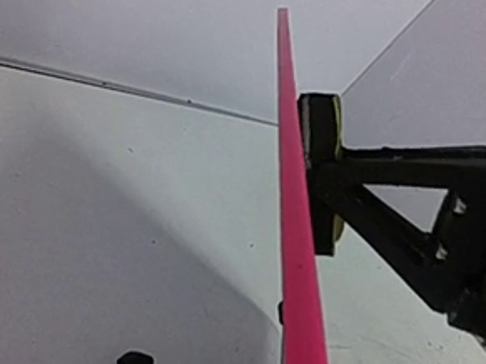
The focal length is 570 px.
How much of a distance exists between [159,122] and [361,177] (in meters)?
0.441

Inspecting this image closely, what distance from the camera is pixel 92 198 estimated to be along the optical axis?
477mm

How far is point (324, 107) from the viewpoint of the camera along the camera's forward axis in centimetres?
25.3

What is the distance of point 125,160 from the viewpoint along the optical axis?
0.552 m

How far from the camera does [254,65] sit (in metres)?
0.809

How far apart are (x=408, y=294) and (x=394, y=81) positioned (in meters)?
0.389

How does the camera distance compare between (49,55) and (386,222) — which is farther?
(49,55)

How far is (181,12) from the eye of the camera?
2.146 feet

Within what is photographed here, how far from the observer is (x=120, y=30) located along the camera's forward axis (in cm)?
62.7

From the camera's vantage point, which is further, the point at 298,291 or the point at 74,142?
the point at 74,142

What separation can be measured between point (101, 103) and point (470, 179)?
1.518 feet

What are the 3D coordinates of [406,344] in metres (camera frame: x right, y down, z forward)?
(0.192, 0.195, 0.638)

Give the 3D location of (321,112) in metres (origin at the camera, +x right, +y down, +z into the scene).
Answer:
(0.035, -0.031, 0.252)

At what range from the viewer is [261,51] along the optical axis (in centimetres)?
79.0

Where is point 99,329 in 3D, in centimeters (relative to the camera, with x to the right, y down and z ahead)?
(-10.0, 10.0, 37.4)

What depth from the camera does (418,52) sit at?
0.923 metres

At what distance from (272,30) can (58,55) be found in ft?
0.995

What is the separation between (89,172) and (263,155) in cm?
32.3

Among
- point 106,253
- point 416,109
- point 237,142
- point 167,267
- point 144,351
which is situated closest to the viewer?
point 144,351

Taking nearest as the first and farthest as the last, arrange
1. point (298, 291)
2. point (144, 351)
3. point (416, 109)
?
1. point (298, 291)
2. point (144, 351)
3. point (416, 109)

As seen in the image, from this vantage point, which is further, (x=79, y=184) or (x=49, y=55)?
(x=49, y=55)

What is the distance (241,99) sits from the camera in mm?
854

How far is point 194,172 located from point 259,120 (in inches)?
11.50
